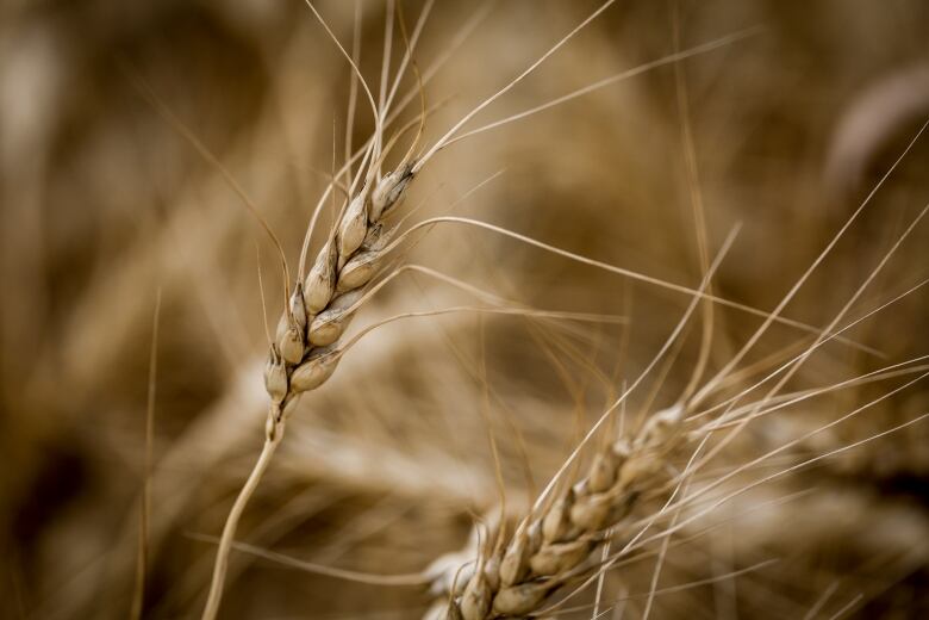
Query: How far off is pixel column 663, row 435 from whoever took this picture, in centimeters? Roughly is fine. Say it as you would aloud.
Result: Fourteen centimetres
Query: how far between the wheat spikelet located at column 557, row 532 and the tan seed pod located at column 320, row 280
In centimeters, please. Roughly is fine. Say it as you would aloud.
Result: Six centimetres
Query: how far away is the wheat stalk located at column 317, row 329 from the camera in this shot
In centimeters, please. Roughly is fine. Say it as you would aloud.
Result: Fourteen centimetres
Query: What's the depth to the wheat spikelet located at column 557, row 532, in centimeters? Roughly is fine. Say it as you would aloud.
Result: Fifteen centimetres
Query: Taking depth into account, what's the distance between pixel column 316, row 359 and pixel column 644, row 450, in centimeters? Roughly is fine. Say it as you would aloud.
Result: Five centimetres
